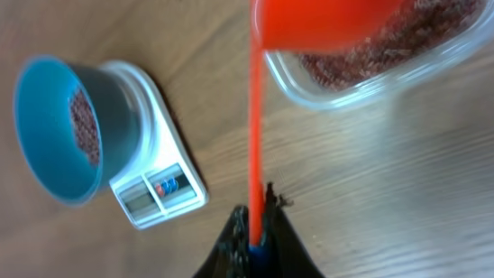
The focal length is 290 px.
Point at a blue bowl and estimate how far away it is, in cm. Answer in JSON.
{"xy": [50, 80], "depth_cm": 34.9}
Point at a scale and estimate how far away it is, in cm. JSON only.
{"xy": [158, 188], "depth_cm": 38.3}
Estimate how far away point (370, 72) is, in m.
0.22
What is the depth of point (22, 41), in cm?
52.6
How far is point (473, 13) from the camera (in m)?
0.19
